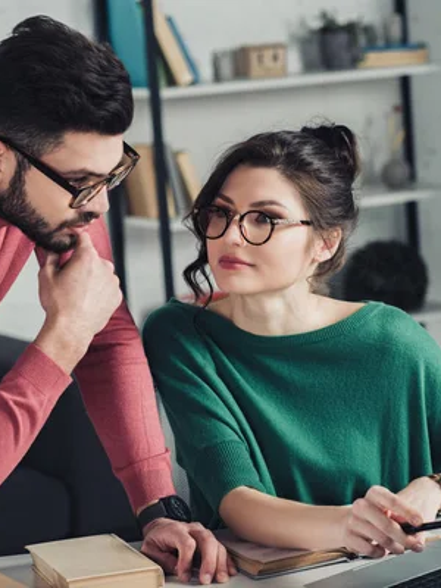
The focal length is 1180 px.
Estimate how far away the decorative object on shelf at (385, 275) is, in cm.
390.0
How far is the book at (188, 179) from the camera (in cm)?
367.4
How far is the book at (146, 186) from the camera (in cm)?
370.7
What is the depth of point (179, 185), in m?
3.680
